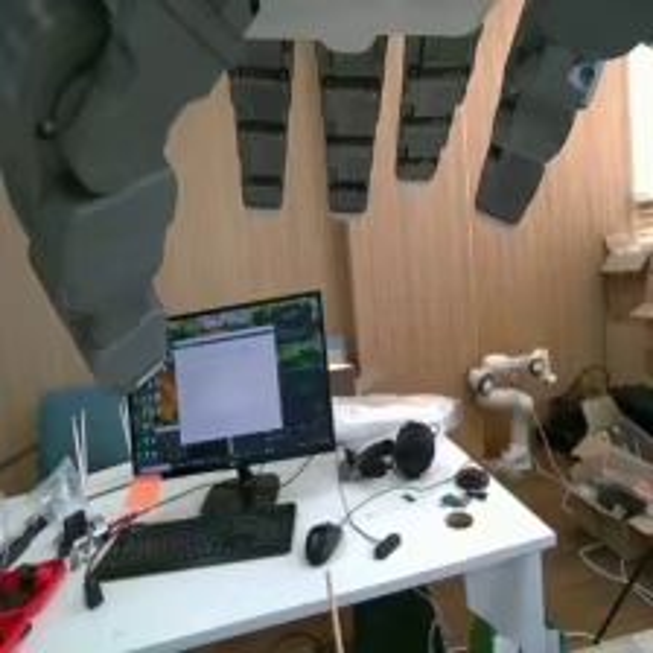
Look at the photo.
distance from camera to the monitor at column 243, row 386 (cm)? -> 106.7cm
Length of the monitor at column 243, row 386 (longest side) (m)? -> 0.536m
